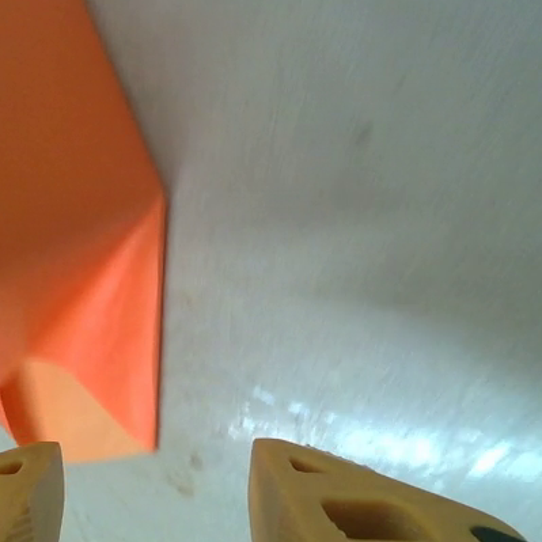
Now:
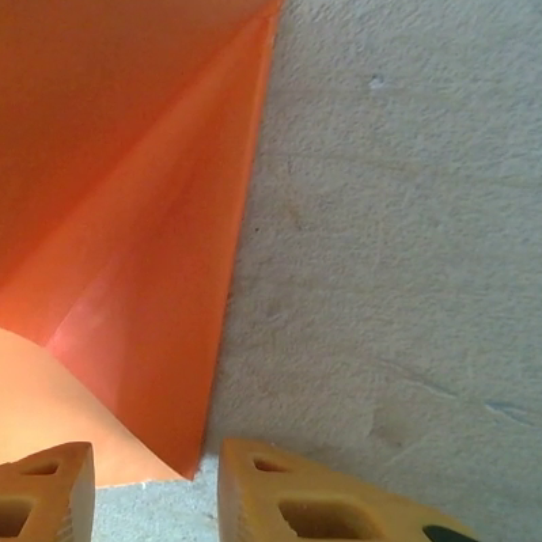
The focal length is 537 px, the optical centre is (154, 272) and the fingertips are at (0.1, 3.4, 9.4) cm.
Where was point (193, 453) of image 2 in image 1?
[153, 437]
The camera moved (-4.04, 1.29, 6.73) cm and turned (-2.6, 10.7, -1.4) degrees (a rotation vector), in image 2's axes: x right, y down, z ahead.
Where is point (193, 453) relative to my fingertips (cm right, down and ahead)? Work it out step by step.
Same point in image 1: (153, 437)
Lens distortion: small
Corrected for the turn = (153, 437) rotated by (2.6, -10.7, 1.4) degrees = (48, 412)
Parallax in x = 48 - 193 = -145 px
Pixels from centre = 48 - 154 = -106 px
Depth = (focal length * move right - pixels from centre * move ahead) / parallax = (537 * (-4.04) - (-106) * 6.73) / (-145) = (-2169.48 - (-713.38)) / (-145) = -1456.1 / (-145) = 10.0 cm
Right of the camera = (x - centre x) * depth / focal length = (193 - 154) * 10.0 / 537 = 0.7 cm
Down from the camera = (y - centre y) * depth / focal length = (453 - 272) * 10.0 / 537 = 3.4 cm
Offset = (right, down, depth) - fingertips = (0.7, 3.4, 10.0) - (0.1, 3.4, 9.4) = (0.6, 0.0, 0.6) cm
Would the fingertips close on that exact spot? maybe
